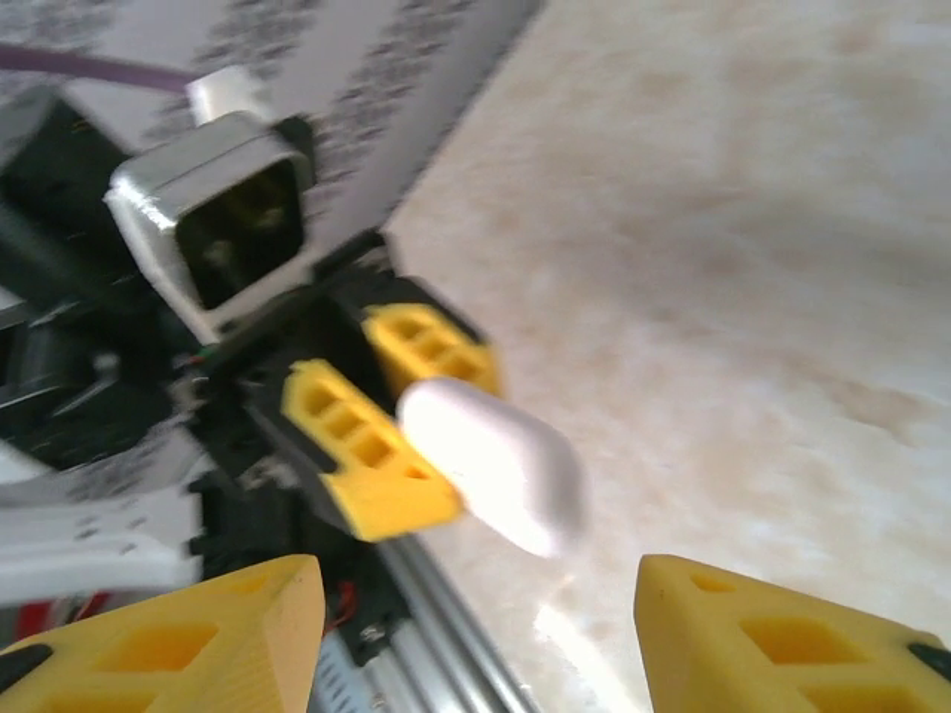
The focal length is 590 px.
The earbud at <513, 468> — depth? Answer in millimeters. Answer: The z-distance from the camera to the earbud at <513, 468> is 146 millimeters.
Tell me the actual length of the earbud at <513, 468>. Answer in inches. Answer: The real-world length of the earbud at <513, 468> comes to approximately 2.4 inches.
